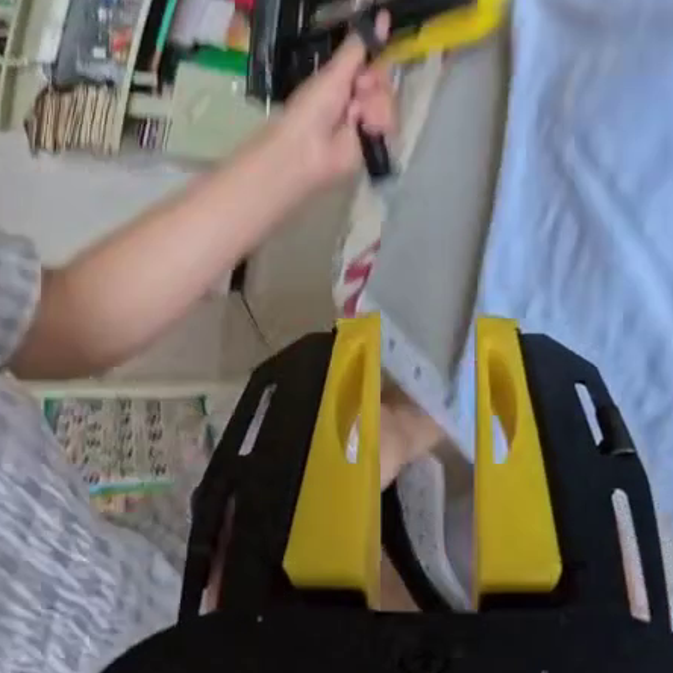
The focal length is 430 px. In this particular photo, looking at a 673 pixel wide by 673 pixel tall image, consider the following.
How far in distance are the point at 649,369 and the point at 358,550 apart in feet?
0.947

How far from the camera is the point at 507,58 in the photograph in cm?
34.7

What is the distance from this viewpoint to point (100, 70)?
5.376 feet

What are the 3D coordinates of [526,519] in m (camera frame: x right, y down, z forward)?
(0.030, 0.031, 0.062)

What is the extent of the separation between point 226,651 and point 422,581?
27.86 inches

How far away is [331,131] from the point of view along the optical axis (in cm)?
35.3

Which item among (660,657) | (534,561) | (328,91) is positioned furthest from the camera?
(328,91)

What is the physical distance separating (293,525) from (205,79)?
2080 mm

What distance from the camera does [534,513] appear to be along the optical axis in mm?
63

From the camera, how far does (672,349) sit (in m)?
0.235

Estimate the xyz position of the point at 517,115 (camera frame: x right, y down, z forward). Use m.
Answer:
(0.161, -0.209, 0.343)

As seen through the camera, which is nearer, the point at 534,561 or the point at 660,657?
the point at 660,657

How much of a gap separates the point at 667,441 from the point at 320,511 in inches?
11.49

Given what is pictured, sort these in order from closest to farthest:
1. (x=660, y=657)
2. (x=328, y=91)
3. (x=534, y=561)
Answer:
(x=660, y=657) < (x=534, y=561) < (x=328, y=91)

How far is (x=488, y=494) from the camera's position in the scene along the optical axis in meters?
0.068

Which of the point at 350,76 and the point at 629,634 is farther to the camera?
the point at 350,76

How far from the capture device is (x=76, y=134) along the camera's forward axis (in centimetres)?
164.5

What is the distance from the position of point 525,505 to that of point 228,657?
52 mm

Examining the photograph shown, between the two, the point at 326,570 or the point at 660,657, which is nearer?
the point at 660,657

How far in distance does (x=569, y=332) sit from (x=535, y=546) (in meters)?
0.296

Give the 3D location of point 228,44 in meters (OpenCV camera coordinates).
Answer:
(-0.592, -1.384, 1.795)

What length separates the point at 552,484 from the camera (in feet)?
0.217

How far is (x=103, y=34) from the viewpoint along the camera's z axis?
1.543 m
